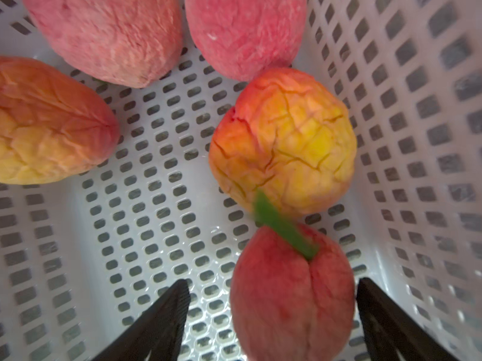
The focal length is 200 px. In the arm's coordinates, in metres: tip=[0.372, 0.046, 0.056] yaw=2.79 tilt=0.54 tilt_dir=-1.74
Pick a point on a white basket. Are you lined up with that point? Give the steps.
White basket: pixel (454, 156)
Where the gripper would land: (271, 292)
Offset right in the image ≈ 0.067 m
Offset up in the image ≈ 0.056 m
Image right, in the arm's axes = (cos(yaw), sin(yaw)) = (cos(2.79), sin(2.79)) = (-0.939, 0.344)
Image up, in the arm's axes = (-sin(yaw), cos(yaw)) = (-0.344, -0.939)
Move = offset right × image right + offset up × image up = 0.067 × (-0.939, 0.344) + 0.056 × (-0.344, -0.939) = (-0.082, -0.030) m
New position = tip + move = (0.372, 0.046) + (-0.082, -0.030) = (0.290, 0.016) m
Length of the move = √((-0.082)² + (-0.030)²) = 0.087 m
Lined up (within 0.02 m)? 0.087 ≥ 0.02, so no
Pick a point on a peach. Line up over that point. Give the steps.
Peach: pixel (292, 294)
Where the gripper would land: (271, 292)
Offset right in the image ≈ 0.011 m
Offset up in the image ≈ 0.008 m
Image right, in the arm's axes = (cos(yaw), sin(yaw)) = (cos(2.79), sin(2.79)) = (-0.939, 0.344)
Image up, in the arm's axes = (-sin(yaw), cos(yaw)) = (-0.344, -0.939)
Move = offset right × image right + offset up × image up = 0.011 × (-0.939, 0.344) + 0.008 × (-0.344, -0.939) = (-0.013, -0.004) m
New position = tip + move = (0.372, 0.046) + (-0.013, -0.004) = (0.359, 0.042) m
Length of the move = √((-0.013)² + (-0.004)²) = 0.014 m
Lined up before the move (within 0.02 m)? 0.014 < 0.02, so yes
